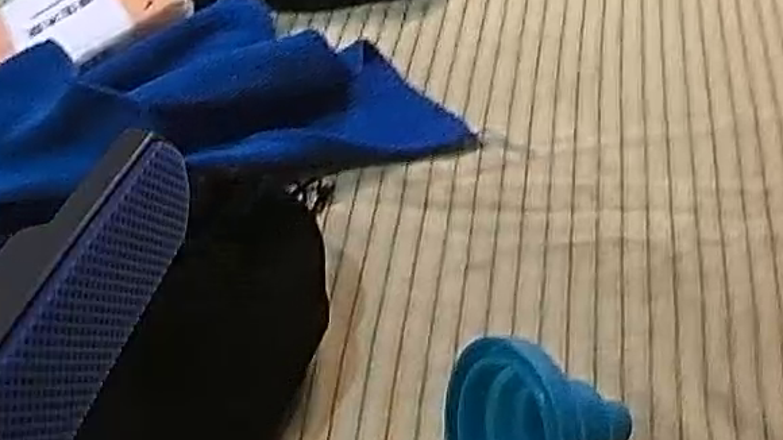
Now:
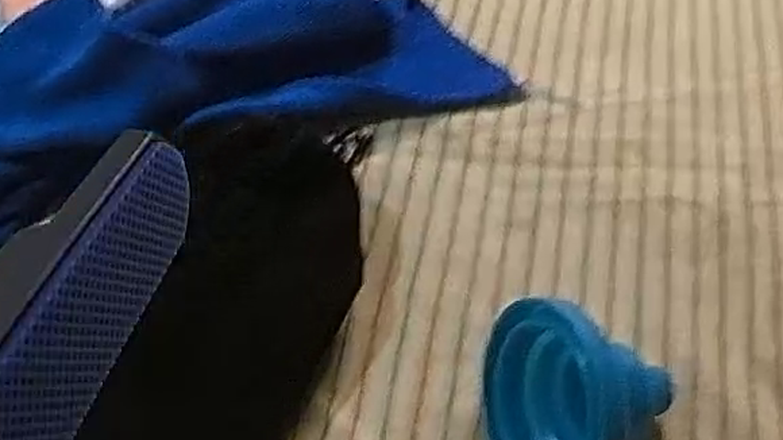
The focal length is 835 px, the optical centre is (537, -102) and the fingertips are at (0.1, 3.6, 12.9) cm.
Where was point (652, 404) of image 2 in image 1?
[611, 436]
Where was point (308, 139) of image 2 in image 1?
[271, 189]
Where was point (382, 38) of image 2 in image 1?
[341, 91]
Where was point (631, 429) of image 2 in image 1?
out of view
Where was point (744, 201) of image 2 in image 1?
[696, 240]
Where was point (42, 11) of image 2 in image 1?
[10, 65]
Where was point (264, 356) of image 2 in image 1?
[240, 393]
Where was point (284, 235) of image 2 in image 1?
[251, 279]
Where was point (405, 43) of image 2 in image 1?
[363, 96]
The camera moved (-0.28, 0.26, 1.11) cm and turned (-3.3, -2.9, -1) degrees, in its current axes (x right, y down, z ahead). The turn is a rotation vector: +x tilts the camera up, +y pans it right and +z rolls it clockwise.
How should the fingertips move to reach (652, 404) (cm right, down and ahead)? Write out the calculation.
In image 1: (611, 436)
Lens distortion: too large to triangulate
Depth by eye ≈ 19.8 cm
Right of the camera ≈ 3.2 cm
Down from the camera ≈ 13.9 cm
Offset = (right, down, depth) - fingertips = (3.2, 13.9, 19.8) - (0.1, 3.6, 12.9) = (3.1, 10.3, 6.9) cm
Between the fingers? no
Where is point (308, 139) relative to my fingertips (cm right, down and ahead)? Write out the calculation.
In image 1: (271, 189)
Lens distortion: too large to triangulate
Depth by eye ≈ 26.1 cm
Right of the camera ≈ -7.6 cm
Down from the camera ≈ 8.0 cm
Offset = (right, down, depth) - fingertips = (-7.6, 8.0, 26.1) - (0.1, 3.6, 12.9) = (-7.7, 4.4, 13.2) cm
Between the fingers? no
